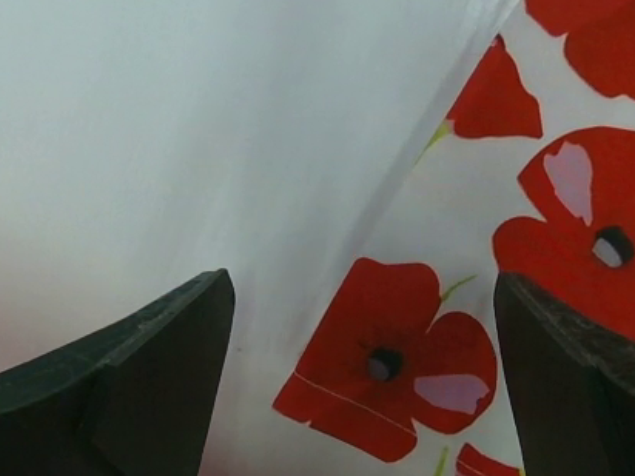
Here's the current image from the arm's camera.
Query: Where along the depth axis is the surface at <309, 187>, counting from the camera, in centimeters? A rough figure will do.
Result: Roughly 17 cm.
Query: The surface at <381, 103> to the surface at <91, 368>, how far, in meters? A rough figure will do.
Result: Approximately 0.10 m.
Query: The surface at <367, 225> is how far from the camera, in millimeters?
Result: 167 mm, roughly.
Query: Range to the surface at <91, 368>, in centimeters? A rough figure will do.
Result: The camera is 9 cm from the surface at <91, 368>.
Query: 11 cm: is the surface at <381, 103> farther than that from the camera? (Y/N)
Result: Y
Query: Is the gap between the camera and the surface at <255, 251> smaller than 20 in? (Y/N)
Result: Y
